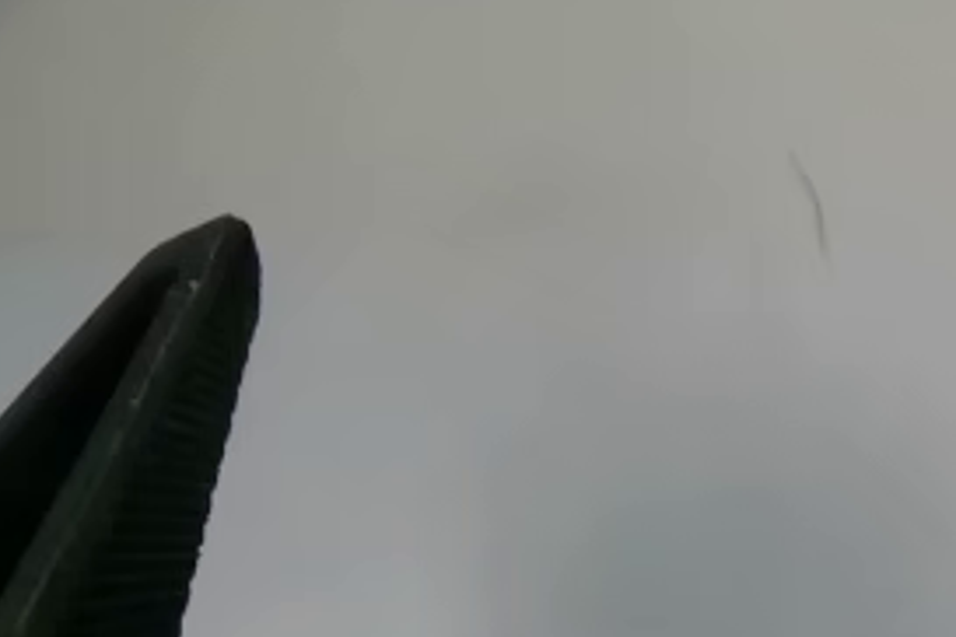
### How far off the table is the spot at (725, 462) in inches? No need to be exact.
0

